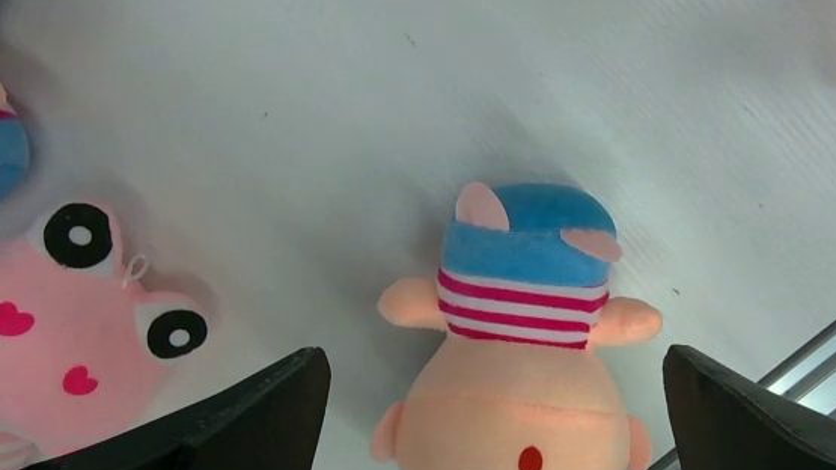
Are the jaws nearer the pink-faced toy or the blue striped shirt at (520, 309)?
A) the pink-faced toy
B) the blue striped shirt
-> B
